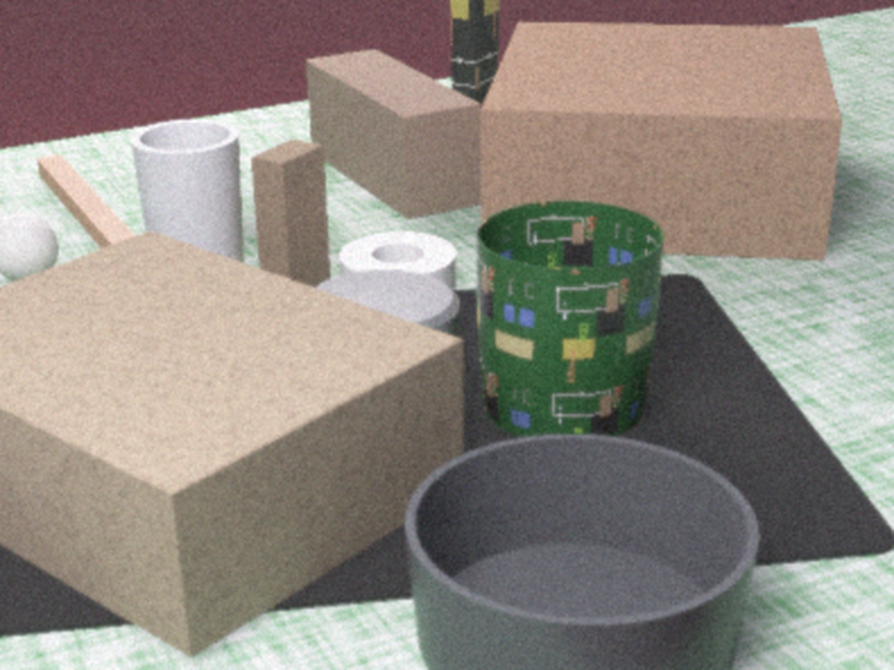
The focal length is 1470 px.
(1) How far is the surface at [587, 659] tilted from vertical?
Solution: 4°
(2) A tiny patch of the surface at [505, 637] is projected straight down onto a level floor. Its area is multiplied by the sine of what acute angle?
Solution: 4°
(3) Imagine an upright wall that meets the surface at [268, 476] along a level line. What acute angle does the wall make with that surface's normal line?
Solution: 90°
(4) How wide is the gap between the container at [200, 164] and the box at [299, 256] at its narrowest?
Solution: 1.1 centimeters
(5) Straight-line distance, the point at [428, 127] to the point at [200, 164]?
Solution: 19.4 centimeters
